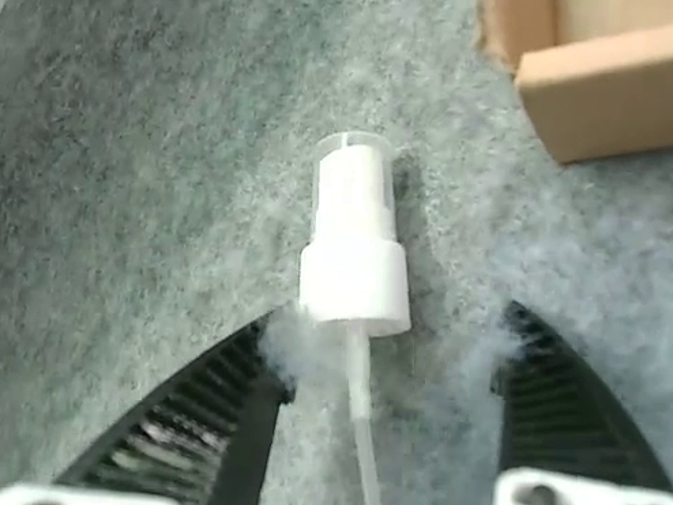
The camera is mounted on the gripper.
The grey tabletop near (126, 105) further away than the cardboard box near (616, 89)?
Yep
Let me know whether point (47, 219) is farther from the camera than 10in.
Nope
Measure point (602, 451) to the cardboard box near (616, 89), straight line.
Just about 1.9in.
